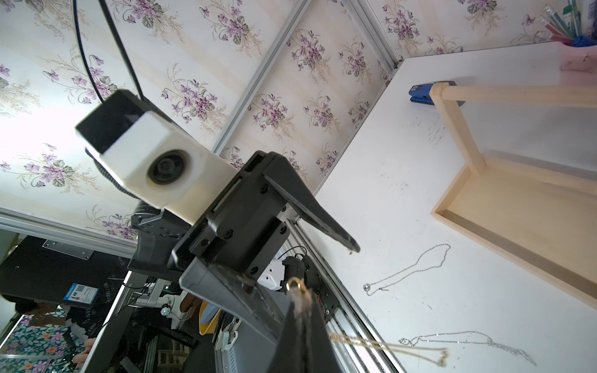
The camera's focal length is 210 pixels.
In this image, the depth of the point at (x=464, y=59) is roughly 23.2 inches.
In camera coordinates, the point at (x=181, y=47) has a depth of 22.1 inches.
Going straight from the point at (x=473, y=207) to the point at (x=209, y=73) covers 28.7 inches.
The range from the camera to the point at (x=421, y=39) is 26.5 inches.
